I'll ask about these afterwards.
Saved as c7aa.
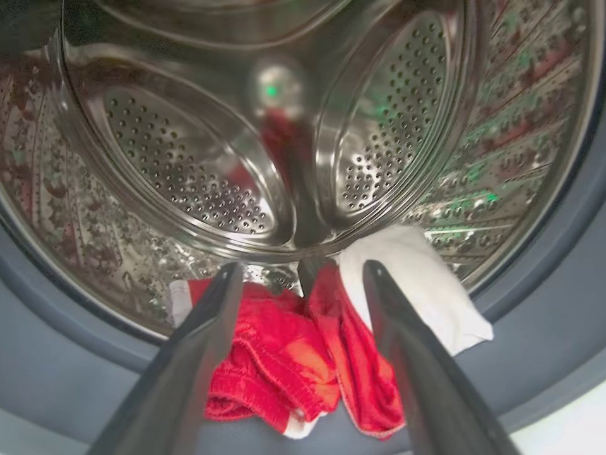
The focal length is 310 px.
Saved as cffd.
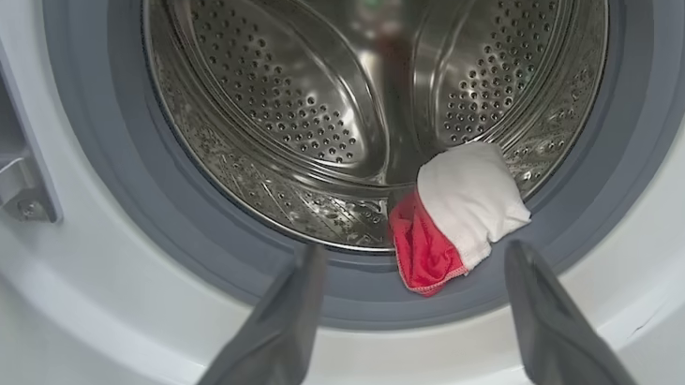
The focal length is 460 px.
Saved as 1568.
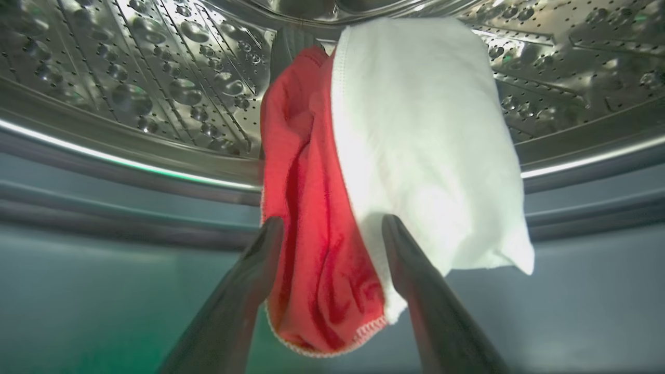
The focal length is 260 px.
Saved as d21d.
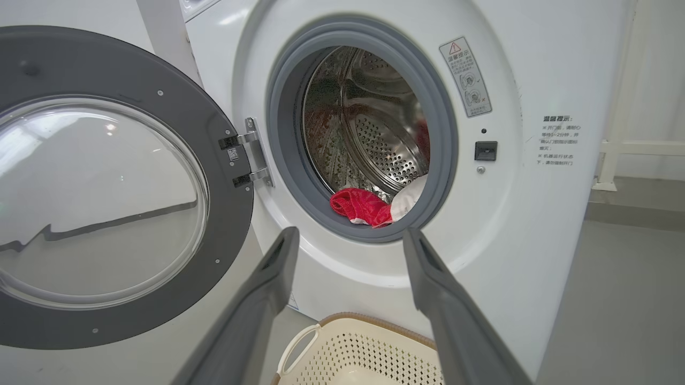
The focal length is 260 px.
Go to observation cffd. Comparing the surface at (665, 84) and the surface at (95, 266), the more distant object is the surface at (95, 266).
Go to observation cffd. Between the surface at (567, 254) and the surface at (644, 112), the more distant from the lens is the surface at (567, 254).
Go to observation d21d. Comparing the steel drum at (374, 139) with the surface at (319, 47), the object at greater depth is the steel drum at (374, 139).
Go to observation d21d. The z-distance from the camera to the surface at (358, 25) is 29.9 cm.
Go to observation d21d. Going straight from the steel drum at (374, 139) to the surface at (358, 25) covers 42.2 cm.
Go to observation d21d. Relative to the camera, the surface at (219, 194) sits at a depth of 45.2 cm.
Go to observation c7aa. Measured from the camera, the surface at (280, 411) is 18.5 cm away.
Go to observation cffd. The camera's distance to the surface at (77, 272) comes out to 29.1 cm.
